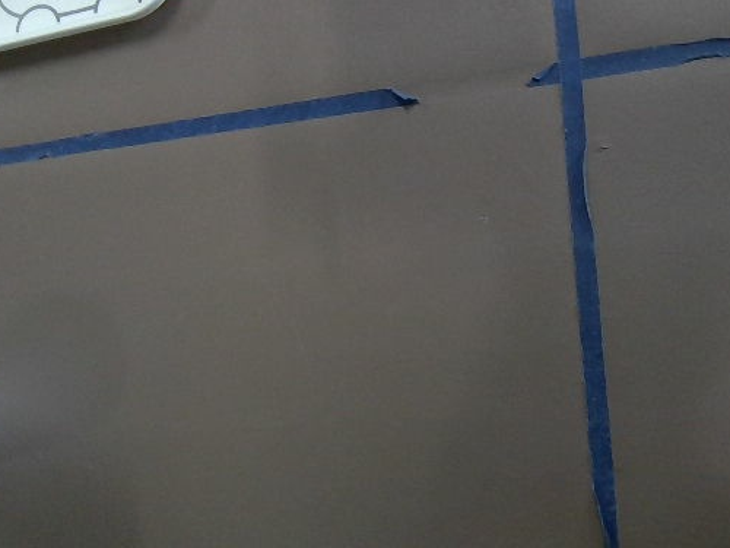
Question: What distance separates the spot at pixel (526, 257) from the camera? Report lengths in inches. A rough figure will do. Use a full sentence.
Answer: Seen from the camera, the spot at pixel (526, 257) lies at a depth of 12 in.

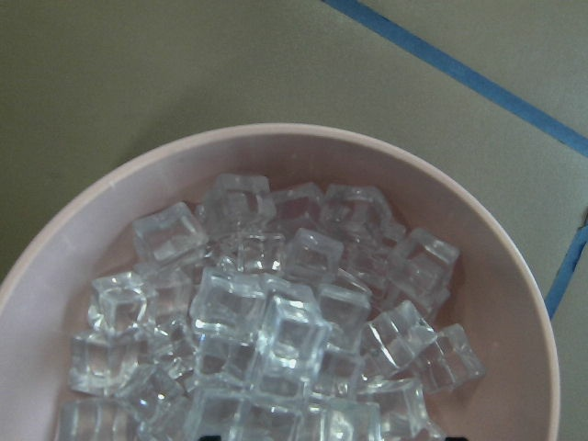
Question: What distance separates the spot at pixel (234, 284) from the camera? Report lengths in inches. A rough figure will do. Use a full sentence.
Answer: Seen from the camera, the spot at pixel (234, 284) lies at a depth of 7 in.

